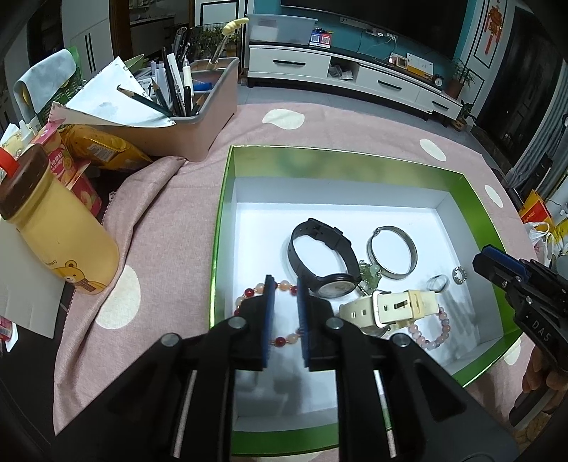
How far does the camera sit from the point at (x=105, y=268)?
approximately 5.9in

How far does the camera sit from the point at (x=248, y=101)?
approximately 52.1in

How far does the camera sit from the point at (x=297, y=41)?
approximately 46.1in

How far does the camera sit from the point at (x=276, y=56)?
approximately 48.6in

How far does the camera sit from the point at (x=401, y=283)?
approximately 7.5in

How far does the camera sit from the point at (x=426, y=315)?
approximately 4.8in

